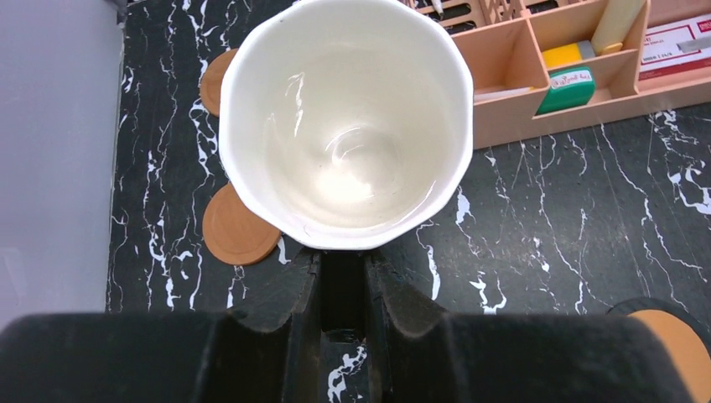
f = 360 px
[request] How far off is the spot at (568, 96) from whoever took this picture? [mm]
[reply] 284 millimetres
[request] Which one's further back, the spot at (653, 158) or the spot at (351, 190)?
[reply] The spot at (653, 158)
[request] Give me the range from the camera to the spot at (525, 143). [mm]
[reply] 335 millimetres
